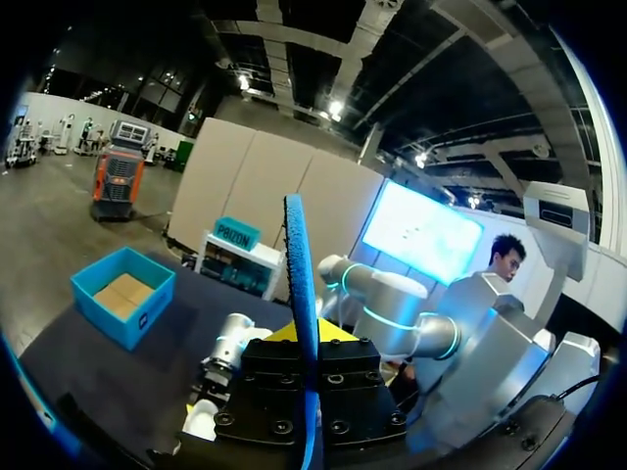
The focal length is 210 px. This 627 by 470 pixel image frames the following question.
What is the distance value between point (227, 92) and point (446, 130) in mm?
7686

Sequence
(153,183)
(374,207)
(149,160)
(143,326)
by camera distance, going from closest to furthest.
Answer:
(143,326), (374,207), (153,183), (149,160)

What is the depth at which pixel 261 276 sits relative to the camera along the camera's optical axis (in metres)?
1.930

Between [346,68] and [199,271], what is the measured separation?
4820mm

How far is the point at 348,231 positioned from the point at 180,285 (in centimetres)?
172.3

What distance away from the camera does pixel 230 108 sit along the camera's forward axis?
20.781ft

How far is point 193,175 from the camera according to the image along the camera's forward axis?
2.295m

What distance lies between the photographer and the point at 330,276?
696mm

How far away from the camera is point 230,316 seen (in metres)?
0.612

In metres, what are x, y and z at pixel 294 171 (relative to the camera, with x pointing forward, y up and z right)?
(2.182, 0.745, -0.193)

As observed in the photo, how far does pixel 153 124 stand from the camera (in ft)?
15.216

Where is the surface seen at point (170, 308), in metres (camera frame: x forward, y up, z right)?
(0.682, -0.288, -0.586)

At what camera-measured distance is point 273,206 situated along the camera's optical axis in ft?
7.477

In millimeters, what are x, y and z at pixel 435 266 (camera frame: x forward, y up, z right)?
(1633, -245, 1120)

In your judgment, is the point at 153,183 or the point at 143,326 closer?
the point at 143,326

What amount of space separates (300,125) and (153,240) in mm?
6099

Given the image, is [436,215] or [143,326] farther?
[436,215]

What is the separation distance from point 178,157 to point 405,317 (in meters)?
7.510

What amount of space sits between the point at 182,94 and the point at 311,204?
24.013 ft

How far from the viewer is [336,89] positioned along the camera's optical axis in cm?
442.1

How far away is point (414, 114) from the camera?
3.973 m

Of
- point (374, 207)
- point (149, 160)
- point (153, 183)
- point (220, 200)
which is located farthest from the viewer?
point (149, 160)

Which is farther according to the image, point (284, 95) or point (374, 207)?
point (284, 95)
